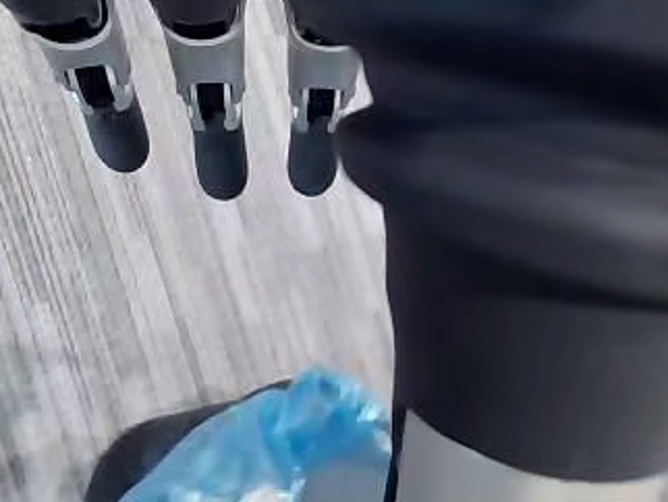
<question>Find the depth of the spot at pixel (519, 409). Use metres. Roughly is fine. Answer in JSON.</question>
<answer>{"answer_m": 0.06}</answer>
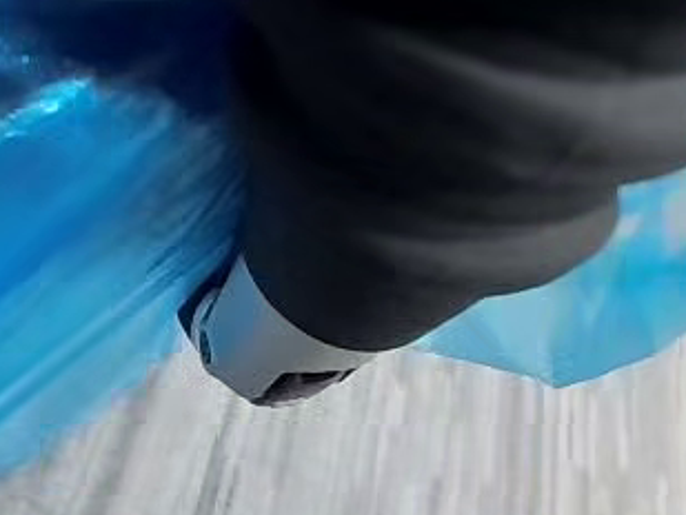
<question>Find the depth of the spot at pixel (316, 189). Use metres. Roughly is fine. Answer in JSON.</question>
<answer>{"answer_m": 0.07}</answer>
